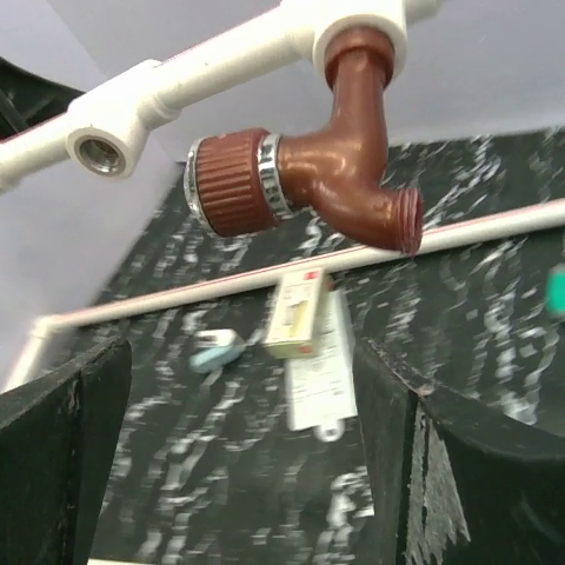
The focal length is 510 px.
Operator: Along the viewing direction, how far away is the dark reddish-brown faucet near x=260, y=175? Give it in centimeters.
Robot: 16.8 centimeters from the camera.
Operator: Does the ray from the fingers go within 4 centimeters of the dark reddish-brown faucet near x=260, y=175? Yes or no?
Robot: yes
